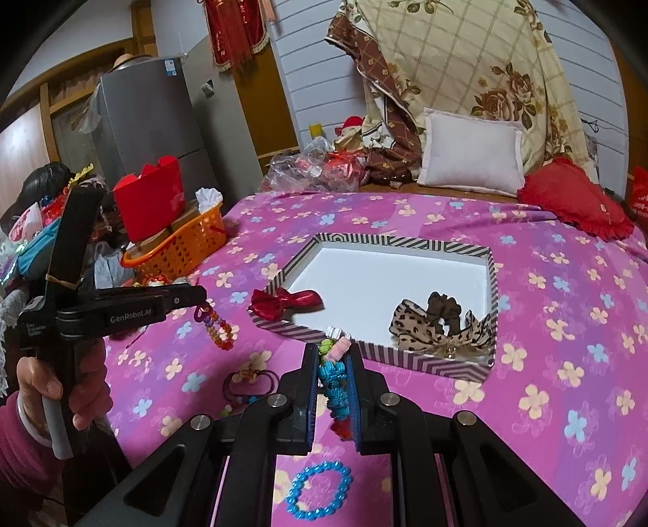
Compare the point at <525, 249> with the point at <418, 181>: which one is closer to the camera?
The point at <525, 249>
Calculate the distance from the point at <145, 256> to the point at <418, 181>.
89.5 centimeters
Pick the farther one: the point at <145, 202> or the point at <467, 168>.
The point at <467, 168>
